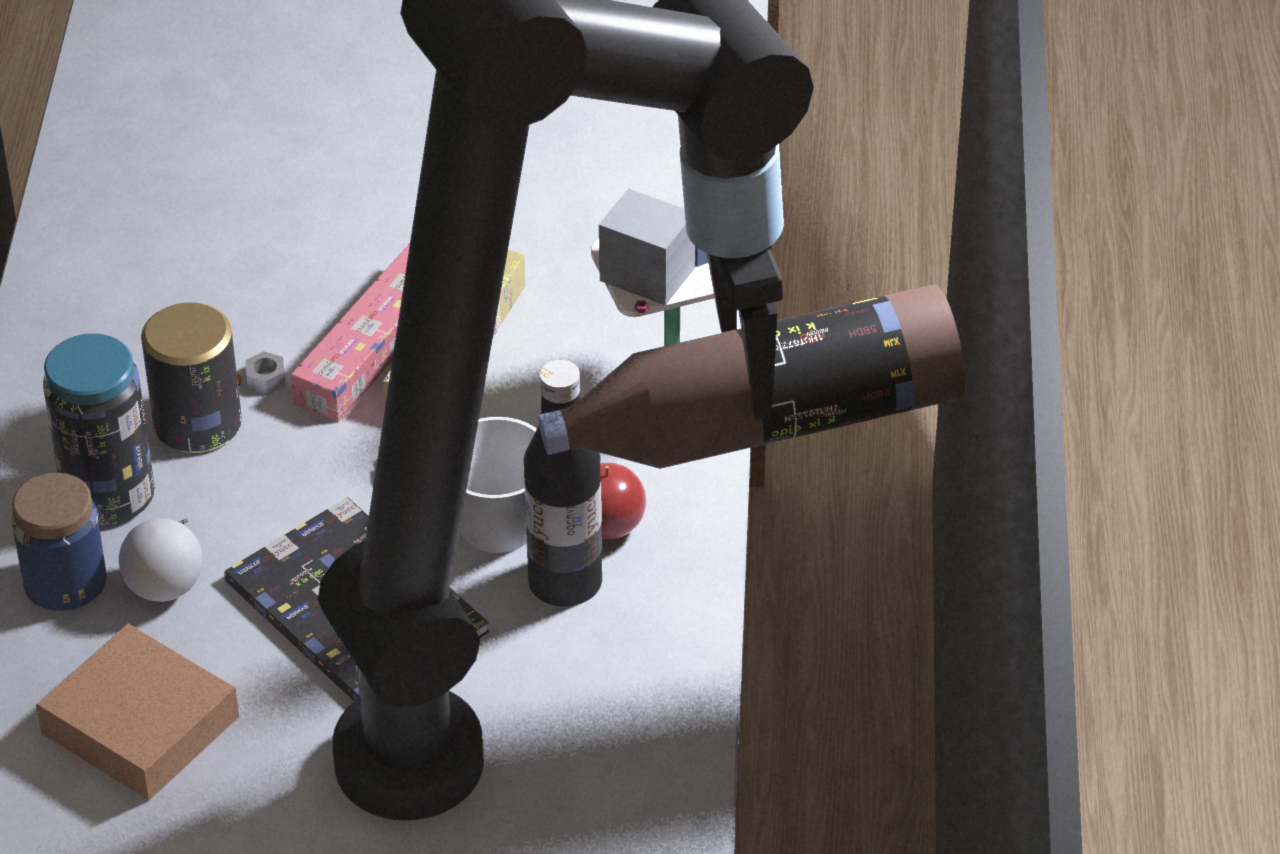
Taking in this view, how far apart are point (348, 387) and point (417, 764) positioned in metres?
0.43

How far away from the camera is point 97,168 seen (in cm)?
327.2

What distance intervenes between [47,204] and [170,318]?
0.32 m

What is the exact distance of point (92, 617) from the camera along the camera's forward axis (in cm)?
288.7

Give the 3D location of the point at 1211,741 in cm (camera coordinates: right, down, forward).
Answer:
(61.6, 33.9, 389.9)

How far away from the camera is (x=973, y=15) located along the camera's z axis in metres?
3.59

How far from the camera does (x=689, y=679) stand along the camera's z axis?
2839 millimetres

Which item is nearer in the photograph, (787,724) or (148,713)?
(148,713)

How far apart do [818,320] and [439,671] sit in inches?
14.94

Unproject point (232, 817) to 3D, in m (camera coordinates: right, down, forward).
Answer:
(-0.309, 0.296, 2.743)

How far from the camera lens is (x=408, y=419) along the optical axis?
2.50 m

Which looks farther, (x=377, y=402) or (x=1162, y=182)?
(x=1162, y=182)

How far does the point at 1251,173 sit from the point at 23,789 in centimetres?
226.0

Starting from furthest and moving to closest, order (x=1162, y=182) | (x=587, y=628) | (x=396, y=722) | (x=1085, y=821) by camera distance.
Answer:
(x=1162, y=182) → (x=1085, y=821) → (x=587, y=628) → (x=396, y=722)

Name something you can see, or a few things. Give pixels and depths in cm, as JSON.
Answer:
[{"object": "nut", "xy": [266, 380], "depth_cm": 305.3}]

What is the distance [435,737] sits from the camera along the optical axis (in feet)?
8.92

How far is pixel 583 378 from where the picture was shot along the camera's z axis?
10.098 ft

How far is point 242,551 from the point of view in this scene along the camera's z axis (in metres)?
2.94
